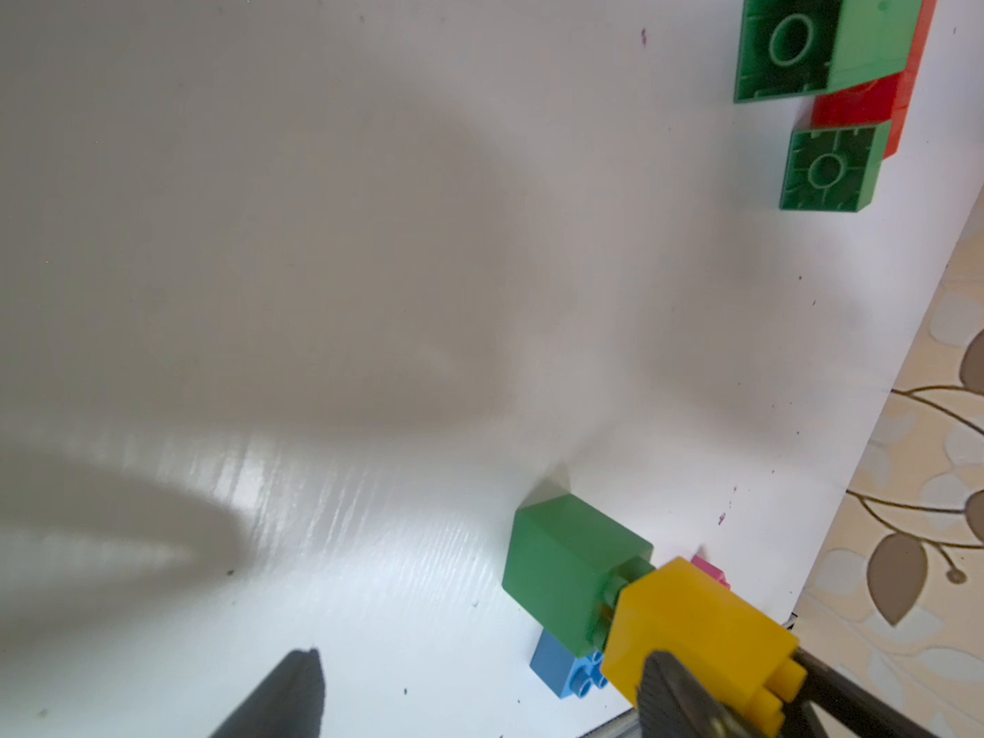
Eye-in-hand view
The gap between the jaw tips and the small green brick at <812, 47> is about 8.1 inches.
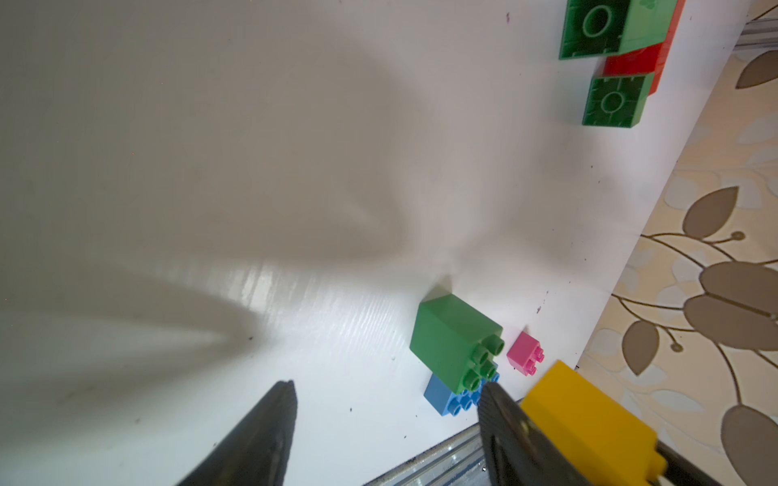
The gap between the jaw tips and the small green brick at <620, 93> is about 9.6 inches.
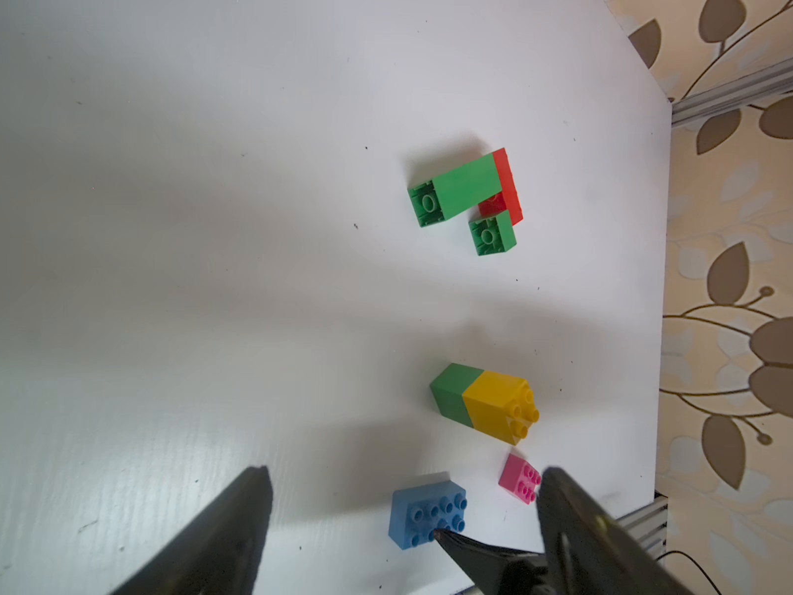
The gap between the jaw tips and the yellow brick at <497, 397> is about 6.0 inches.
